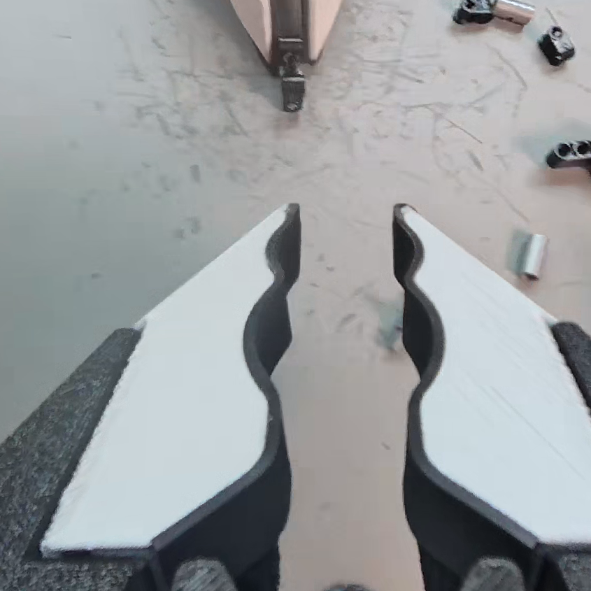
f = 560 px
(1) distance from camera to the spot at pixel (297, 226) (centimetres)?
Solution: 14.1 centimetres.
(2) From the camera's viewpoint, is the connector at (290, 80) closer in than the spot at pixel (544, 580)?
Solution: No.
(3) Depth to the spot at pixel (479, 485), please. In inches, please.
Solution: 2.7 inches.
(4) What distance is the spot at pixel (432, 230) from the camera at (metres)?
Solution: 0.119 metres.
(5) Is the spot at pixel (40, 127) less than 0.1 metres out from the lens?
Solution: No.
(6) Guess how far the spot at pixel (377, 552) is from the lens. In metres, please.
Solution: 0.179 metres.
